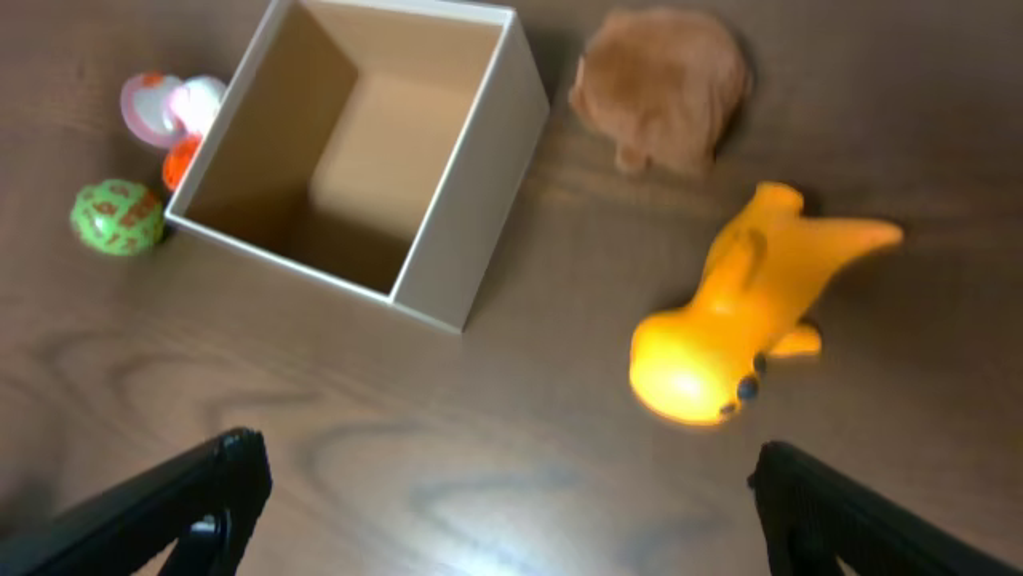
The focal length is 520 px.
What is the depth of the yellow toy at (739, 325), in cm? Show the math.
Actual size ≈ 13.4 cm
Edges: (663, 415), (831, 218)
Size in pixels = √((831 - 663)² + (415 - 218)²) = 259 px
Distance from the camera = focal length × actual size / size in pixels = 520 × 13.4 / 259 = 26.9 cm
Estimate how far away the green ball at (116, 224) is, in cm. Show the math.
Actual size ≈ 6.2 cm
Edges: (116, 180), (116, 255)
Size in pixels = 255 - 180 = 75 px
Distance from the camera = focal length × actual size / size in pixels = 520 × 6.2 / 75 = 43.0 cm
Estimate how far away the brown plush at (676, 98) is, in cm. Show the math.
Actual size ≈ 9.5 cm
Edges: (585, 52), (726, 124)
Size in pixels = √((726 - 585)² + (124 - 52)²) = 158 px
Distance from the camera = focal length × actual size / size in pixels = 520 × 9.5 / 158 = 31.3 cm
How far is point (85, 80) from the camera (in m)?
0.56
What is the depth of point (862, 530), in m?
0.07
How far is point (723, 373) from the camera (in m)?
0.26
